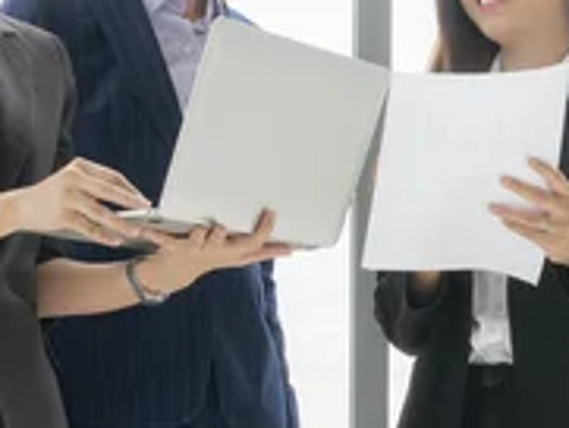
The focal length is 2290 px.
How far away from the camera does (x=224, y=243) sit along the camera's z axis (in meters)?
2.65

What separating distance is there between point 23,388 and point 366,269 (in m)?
0.80

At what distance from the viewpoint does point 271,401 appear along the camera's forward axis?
2.94 m

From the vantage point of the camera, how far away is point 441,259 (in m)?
2.90

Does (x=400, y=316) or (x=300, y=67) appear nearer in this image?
(x=300, y=67)

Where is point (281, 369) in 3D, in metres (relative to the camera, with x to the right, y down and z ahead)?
(0.00, 0.20, 3.03)

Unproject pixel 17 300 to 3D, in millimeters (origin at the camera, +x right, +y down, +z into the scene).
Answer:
(-290, 94, 2555)

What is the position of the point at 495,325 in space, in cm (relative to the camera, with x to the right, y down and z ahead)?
(28, 15, 307)

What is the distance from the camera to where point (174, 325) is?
2903 mm

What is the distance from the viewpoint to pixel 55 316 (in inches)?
107

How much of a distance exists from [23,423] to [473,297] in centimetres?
80

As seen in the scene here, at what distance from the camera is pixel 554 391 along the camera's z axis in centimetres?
299

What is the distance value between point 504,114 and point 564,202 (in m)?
0.13

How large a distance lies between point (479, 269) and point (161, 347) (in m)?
0.41

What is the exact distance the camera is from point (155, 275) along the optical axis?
2.68 metres

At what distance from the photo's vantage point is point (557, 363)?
3000mm

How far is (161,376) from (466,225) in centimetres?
42

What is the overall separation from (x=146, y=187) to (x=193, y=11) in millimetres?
266

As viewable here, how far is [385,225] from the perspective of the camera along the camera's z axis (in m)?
2.91
